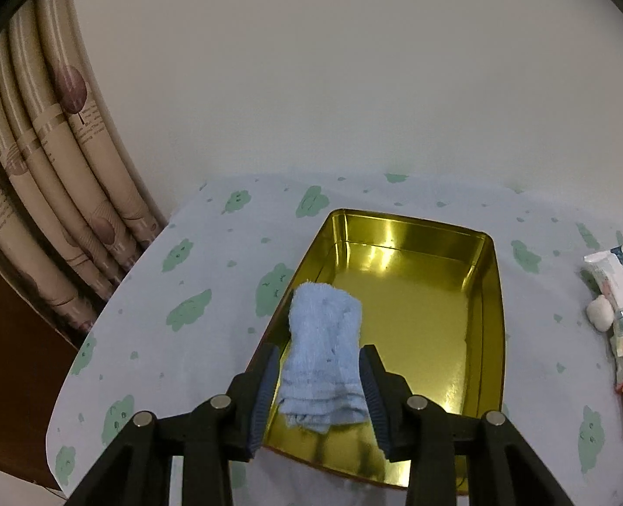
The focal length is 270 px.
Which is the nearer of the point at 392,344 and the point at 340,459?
the point at 340,459

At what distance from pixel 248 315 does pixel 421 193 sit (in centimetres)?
29.8

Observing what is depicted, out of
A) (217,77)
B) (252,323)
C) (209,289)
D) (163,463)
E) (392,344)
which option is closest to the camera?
(163,463)

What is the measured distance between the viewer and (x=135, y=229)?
60.5 cm

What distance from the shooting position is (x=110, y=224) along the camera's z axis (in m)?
0.522

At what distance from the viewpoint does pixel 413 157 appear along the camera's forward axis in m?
0.391

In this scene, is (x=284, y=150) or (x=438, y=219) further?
(x=284, y=150)

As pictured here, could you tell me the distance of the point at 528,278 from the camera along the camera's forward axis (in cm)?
23.8

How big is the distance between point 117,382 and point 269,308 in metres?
0.197

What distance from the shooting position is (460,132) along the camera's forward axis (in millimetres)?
337

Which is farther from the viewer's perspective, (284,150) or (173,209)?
(173,209)

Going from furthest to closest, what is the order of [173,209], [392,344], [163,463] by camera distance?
[173,209] > [392,344] > [163,463]

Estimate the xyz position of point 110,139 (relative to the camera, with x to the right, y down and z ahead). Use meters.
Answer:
(-0.484, -0.288, 0.469)

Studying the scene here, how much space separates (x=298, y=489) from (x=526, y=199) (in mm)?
499

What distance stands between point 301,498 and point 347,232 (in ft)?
0.867

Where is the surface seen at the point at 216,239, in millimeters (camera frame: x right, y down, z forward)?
(-134, -21, 365)

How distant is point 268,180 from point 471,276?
0.358 meters

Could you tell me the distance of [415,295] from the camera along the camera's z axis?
25.1cm

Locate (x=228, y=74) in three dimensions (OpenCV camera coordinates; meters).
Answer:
(-0.136, -0.300, 0.358)

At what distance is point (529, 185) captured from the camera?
346mm

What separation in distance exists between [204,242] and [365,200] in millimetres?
237

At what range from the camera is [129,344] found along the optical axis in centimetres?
24.8

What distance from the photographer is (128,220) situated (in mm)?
580
